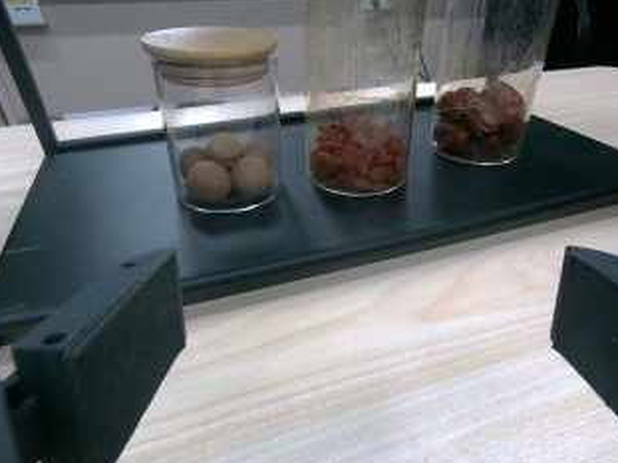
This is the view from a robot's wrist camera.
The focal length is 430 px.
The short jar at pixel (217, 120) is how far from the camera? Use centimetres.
It's roughly 21.6 cm from the lens.
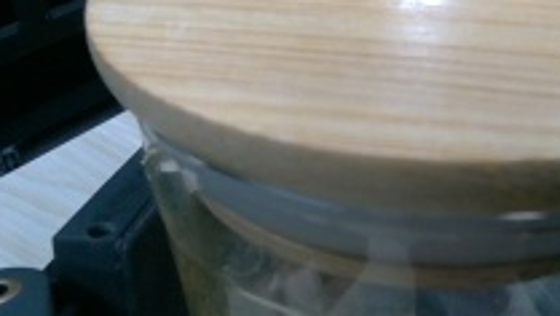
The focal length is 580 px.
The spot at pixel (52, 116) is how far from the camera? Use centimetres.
It's roughly 139.2 cm from the lens.
